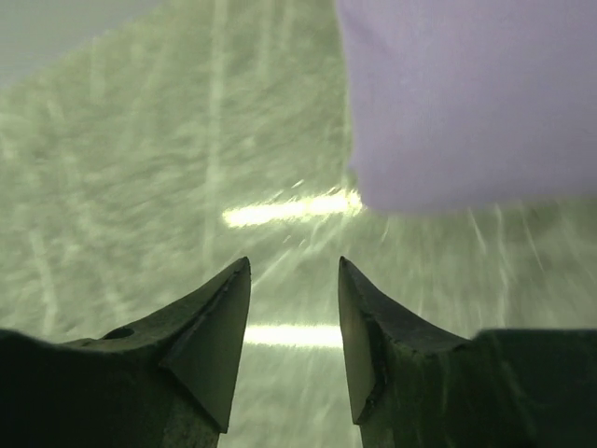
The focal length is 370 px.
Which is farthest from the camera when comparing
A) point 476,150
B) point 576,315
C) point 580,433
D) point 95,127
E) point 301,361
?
point 95,127

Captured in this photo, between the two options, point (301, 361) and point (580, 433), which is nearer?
point (580, 433)

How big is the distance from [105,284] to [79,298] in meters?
0.052

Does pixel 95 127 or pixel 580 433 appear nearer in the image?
pixel 580 433

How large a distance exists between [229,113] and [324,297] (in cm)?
16.0

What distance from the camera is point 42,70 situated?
15.25 inches

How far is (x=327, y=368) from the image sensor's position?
0.899 feet

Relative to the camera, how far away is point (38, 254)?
42.7 centimetres

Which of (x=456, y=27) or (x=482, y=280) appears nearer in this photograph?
(x=456, y=27)

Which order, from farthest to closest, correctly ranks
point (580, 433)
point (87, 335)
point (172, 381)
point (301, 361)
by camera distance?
point (87, 335)
point (301, 361)
point (172, 381)
point (580, 433)

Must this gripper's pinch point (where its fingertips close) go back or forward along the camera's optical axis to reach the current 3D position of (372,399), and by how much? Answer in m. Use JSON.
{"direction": "back", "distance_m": 0.074}

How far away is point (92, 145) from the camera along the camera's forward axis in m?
0.364

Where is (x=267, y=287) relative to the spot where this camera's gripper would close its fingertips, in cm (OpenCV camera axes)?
(-2.5, 3.3, 14.1)

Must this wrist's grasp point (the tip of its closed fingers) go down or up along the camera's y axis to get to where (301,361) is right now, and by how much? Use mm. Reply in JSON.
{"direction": "down", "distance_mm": 89}

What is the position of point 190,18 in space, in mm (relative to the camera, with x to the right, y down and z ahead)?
(-94, -166, 295)

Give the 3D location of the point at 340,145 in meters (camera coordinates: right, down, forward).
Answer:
(0.023, -0.053, 0.252)

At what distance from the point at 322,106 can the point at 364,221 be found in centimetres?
8.5

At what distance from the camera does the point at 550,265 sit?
20.5 centimetres

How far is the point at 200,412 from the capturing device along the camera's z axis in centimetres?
8.4

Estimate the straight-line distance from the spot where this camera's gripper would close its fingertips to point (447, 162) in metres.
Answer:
0.082

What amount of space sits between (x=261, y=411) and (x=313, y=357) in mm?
76

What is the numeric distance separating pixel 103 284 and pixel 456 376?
41.2 cm

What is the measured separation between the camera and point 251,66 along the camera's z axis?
275 mm

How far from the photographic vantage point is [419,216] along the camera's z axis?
23.3 cm

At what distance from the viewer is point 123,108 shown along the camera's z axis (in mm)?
339

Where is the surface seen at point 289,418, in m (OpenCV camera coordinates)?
(-0.013, 0.158, 0.294)
